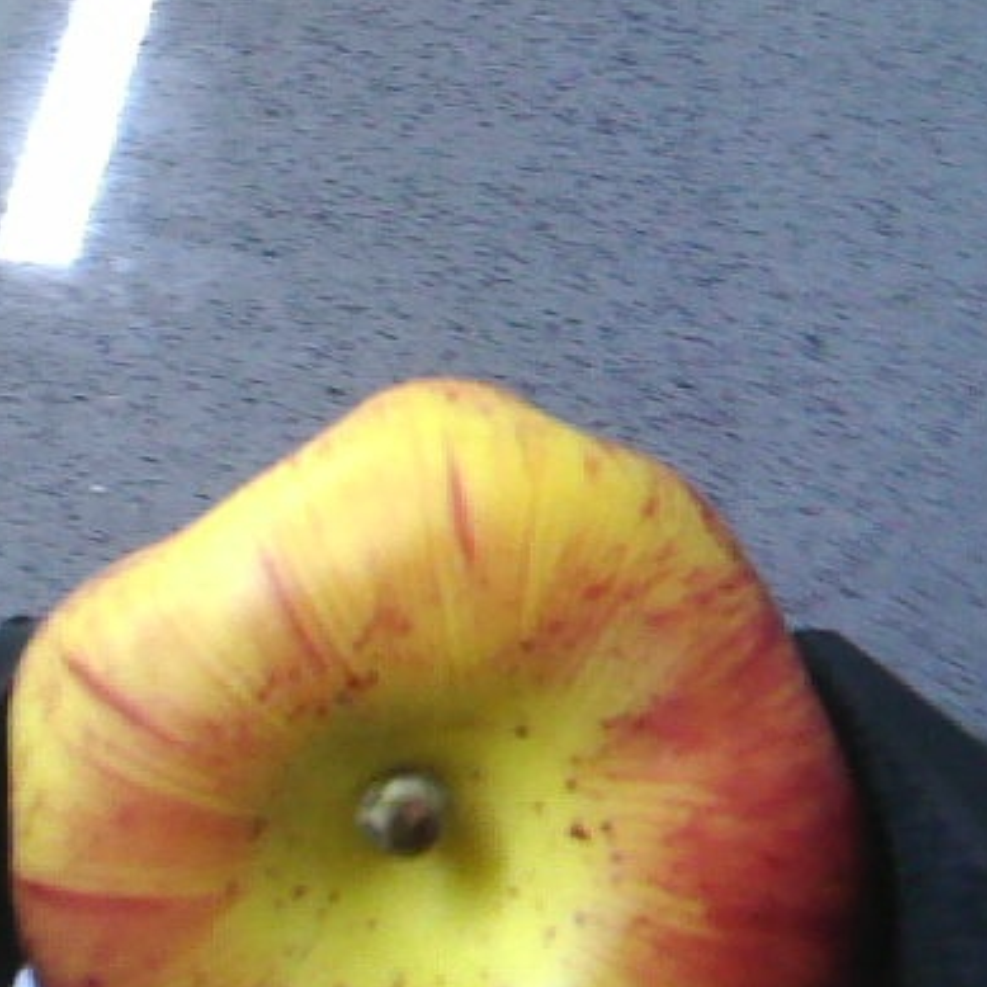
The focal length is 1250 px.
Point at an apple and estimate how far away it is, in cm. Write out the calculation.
Position in the image: (442, 747)
Edge pixels: (11, 715), (823, 715)
Size in the image = 823 - 11 = 812 px
True size ~ 6.0 cm
Distance from the camera = focal length * true size / size in the image = 1250 * 6.0 / 812 = 9.2 cm
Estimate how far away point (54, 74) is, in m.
0.41
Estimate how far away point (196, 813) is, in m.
0.09
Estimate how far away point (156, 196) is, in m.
0.38
